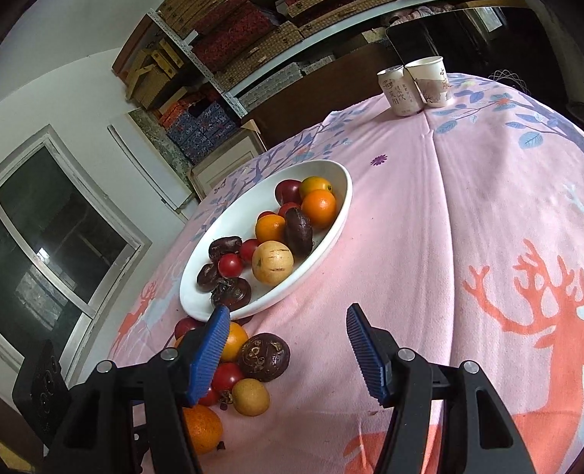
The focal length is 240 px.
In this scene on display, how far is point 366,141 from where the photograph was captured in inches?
14.19

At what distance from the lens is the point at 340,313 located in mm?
168

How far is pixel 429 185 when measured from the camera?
202 millimetres

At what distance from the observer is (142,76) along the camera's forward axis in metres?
1.10

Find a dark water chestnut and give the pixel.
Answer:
[263,356]

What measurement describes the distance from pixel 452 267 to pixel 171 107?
1.83 metres

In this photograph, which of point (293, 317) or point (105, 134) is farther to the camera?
point (105, 134)

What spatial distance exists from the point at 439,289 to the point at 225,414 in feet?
0.62

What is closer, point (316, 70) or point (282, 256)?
point (282, 256)

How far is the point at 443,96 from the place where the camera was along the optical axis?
0.933 feet

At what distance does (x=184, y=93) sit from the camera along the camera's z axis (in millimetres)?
1325

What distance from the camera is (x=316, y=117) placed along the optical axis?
1.12 meters

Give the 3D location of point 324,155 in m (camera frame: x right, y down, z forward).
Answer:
(0.060, -0.152, 0.421)

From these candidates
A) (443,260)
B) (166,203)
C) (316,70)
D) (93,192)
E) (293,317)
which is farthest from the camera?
(166,203)

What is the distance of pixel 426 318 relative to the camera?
122 mm

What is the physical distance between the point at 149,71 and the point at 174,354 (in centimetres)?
183.1

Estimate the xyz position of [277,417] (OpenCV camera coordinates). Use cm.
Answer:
(-1.0, 12.4, 12.7)

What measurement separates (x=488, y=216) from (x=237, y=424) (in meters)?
0.25
